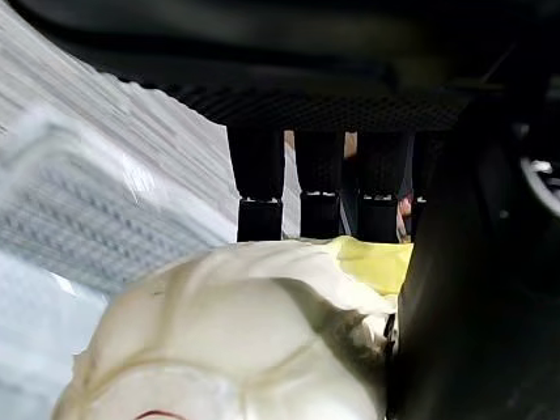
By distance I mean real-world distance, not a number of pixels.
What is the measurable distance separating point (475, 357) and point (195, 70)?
6.4cm

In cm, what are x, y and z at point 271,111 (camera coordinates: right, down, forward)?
(-0.1, -2.0, 8.4)

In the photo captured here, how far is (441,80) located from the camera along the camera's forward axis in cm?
5.7

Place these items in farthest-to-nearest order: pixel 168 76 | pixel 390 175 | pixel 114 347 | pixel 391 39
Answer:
pixel 390 175, pixel 114 347, pixel 168 76, pixel 391 39

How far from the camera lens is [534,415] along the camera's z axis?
6.0 centimetres

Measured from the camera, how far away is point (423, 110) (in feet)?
0.219

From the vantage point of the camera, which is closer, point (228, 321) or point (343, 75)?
point (343, 75)

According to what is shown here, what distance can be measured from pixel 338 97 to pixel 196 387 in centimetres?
6.3

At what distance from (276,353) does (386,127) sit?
0.168 feet

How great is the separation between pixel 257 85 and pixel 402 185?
0.306ft

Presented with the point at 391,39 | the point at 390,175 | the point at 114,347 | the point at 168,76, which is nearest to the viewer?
the point at 391,39

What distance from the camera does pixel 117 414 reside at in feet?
0.287

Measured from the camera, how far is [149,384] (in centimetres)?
8.6

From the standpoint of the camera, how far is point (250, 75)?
0.066 metres

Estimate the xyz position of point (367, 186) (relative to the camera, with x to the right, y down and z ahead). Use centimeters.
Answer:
(3.3, -0.9, 14.8)

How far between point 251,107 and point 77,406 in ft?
0.249

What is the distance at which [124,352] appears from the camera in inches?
3.67

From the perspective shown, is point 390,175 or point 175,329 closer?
point 175,329

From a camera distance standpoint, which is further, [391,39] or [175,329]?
[175,329]

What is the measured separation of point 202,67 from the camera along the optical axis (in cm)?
6.7

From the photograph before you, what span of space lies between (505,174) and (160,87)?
6.1cm

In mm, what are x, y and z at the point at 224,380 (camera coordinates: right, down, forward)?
(-11, 34, 81)

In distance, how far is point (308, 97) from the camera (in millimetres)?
73
